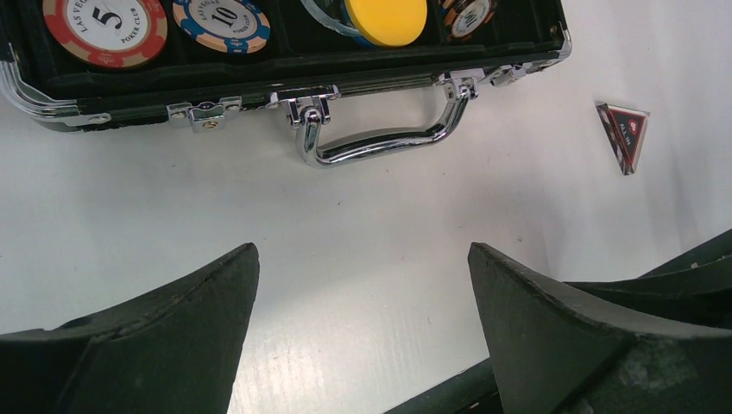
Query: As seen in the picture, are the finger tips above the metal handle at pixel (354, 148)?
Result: no
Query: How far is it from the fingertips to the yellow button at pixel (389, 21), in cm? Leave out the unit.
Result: 12.8
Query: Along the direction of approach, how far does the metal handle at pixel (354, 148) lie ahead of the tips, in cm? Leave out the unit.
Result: 7.3
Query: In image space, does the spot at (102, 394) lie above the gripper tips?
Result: no
